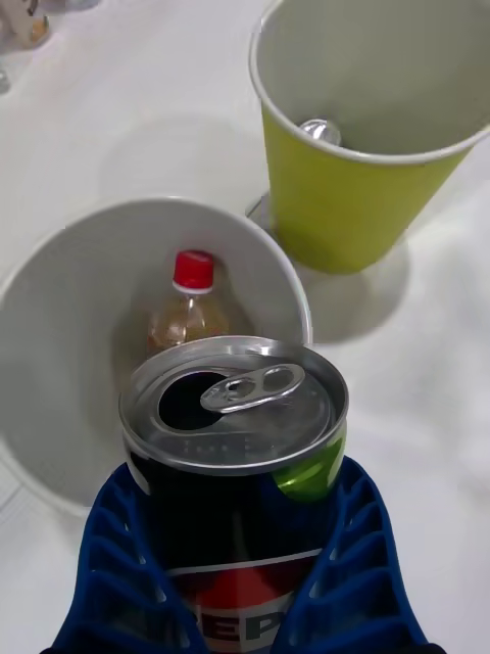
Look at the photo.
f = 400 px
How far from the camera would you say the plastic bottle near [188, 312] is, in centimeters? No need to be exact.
33 centimeters, roughly.
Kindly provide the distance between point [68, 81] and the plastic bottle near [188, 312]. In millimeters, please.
Just about 514 millimeters.
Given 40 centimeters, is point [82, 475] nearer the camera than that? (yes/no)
Yes
